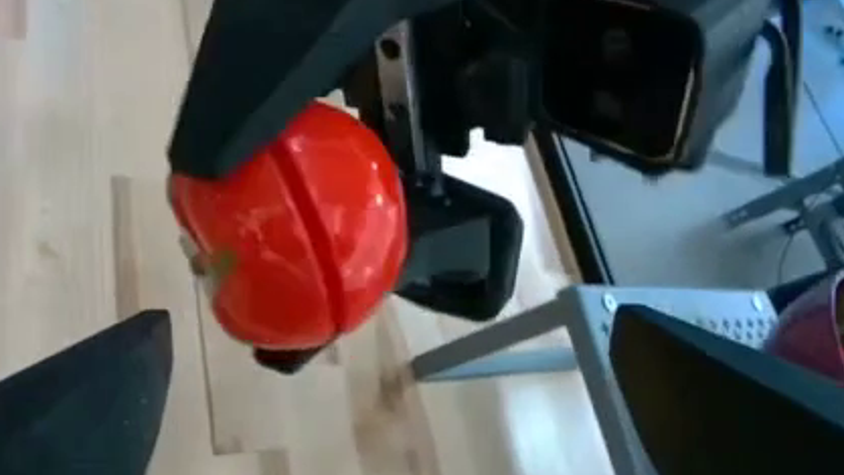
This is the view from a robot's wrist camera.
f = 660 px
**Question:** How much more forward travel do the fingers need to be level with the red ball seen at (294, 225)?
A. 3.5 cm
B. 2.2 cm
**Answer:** B

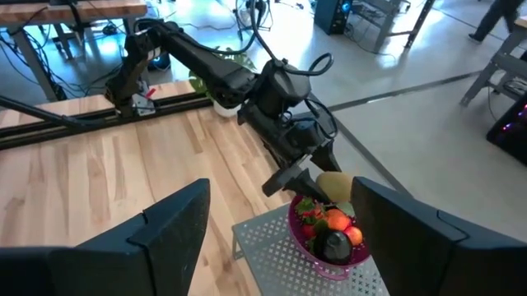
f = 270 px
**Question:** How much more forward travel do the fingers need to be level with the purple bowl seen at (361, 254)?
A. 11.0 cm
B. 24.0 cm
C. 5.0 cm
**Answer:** B

